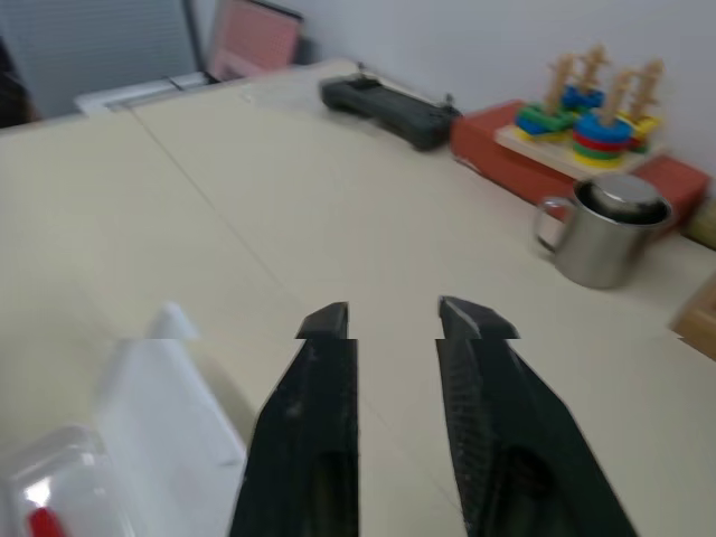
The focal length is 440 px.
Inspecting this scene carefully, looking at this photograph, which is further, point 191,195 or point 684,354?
point 191,195

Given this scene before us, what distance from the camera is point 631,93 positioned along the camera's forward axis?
21.01 inches

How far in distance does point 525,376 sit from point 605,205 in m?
0.44

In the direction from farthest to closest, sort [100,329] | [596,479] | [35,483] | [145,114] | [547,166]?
[145,114] > [547,166] > [100,329] > [35,483] > [596,479]

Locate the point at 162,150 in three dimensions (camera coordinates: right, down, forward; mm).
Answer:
(-279, -176, 655)

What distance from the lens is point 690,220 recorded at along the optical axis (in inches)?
21.15

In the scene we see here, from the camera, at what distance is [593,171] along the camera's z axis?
0.50 meters

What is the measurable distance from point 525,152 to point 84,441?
21.17 inches

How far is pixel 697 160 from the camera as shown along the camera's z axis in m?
0.55

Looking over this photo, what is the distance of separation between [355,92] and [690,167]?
478mm

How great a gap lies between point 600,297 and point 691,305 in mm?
75

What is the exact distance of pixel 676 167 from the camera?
21.85 inches

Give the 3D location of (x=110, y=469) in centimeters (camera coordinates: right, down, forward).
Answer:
(-15.8, 13.0, 28.8)

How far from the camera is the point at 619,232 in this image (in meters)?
0.42

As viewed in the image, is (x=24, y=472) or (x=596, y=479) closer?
(x=596, y=479)

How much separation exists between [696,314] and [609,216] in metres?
0.12

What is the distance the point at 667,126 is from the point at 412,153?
1.081ft

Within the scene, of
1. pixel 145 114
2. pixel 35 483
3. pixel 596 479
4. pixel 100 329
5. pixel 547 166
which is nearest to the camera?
pixel 596 479

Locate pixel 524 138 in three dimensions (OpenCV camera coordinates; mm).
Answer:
(213, -163, 547)

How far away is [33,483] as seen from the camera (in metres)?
0.28

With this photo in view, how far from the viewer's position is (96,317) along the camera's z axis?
0.40 metres

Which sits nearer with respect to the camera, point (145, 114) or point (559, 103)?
point (559, 103)

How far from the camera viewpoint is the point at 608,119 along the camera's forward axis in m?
0.50
